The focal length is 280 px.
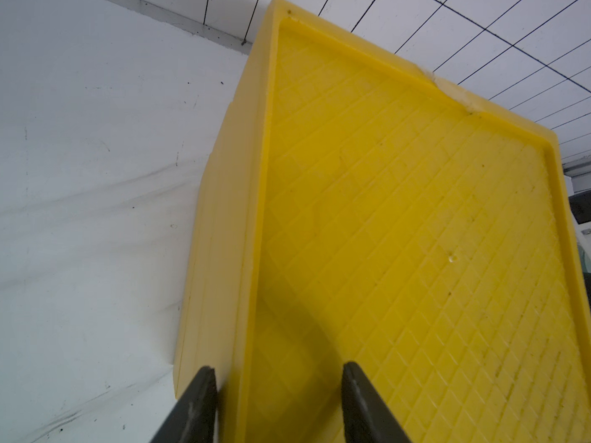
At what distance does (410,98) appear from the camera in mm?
146

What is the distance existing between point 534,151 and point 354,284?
0.16 meters

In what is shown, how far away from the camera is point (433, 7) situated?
361 mm

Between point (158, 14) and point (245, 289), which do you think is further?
point (158, 14)

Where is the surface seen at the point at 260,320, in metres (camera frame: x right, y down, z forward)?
(-0.011, 0.029, 0.089)

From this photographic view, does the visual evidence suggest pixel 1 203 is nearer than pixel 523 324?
No

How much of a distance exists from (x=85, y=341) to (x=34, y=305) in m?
0.05

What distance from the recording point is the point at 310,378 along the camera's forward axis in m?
0.09

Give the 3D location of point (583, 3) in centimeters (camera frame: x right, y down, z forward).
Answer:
(34.0, -24.4, 36.1)

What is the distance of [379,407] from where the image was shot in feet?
0.25

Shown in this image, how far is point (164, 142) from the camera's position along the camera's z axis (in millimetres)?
298

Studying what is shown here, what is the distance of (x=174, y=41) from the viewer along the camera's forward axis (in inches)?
12.84

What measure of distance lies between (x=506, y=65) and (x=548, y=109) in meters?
0.17

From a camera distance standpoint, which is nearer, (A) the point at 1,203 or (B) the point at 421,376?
(B) the point at 421,376

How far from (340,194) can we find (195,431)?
0.285 ft

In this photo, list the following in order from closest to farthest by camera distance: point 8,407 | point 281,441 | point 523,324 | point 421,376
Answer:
1. point 281,441
2. point 421,376
3. point 523,324
4. point 8,407

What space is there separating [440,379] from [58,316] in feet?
0.93

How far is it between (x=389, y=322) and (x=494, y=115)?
134 mm

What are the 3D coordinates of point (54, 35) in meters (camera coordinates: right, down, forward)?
(-0.249, -0.180, 0.267)

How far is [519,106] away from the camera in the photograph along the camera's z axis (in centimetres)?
53.5

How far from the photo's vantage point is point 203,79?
33.4cm

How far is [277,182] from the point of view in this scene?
103mm

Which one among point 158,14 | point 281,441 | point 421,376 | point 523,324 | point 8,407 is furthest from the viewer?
point 158,14
